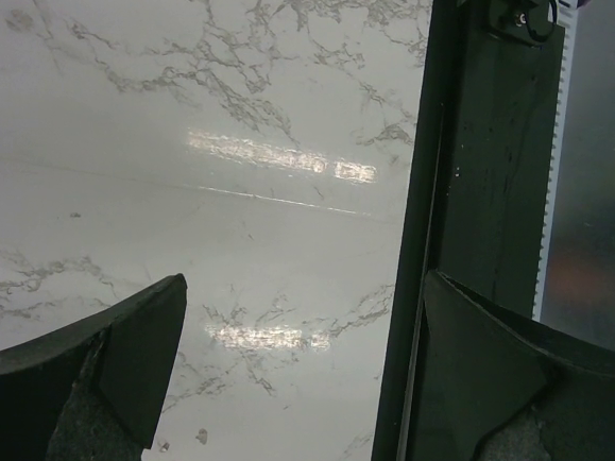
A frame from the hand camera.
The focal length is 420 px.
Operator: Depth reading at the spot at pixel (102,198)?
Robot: 10.2 inches
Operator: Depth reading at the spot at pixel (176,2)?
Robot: 10.7 inches
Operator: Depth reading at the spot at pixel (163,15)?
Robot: 10.6 inches
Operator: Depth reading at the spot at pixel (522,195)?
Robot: 15.1 inches
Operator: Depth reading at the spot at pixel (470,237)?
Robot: 14.3 inches
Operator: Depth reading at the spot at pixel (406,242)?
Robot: 13.7 inches
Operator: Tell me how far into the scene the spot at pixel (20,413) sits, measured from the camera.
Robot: 2.5 inches
